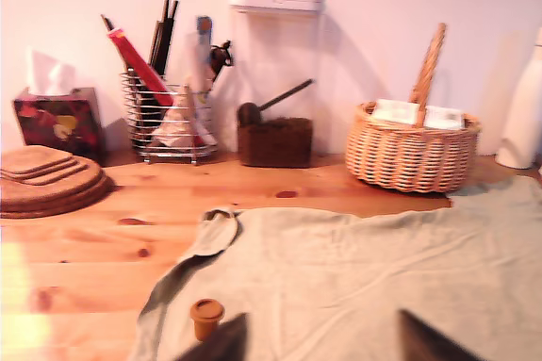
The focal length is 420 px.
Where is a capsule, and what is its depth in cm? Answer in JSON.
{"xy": [205, 319], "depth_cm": 38.0}
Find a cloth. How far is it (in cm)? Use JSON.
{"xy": [377, 273], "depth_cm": 50.7}
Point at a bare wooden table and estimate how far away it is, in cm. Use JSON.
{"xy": [86, 273], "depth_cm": 47.8}
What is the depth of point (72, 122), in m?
0.685
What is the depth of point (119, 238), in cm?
54.5
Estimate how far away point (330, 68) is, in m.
0.794
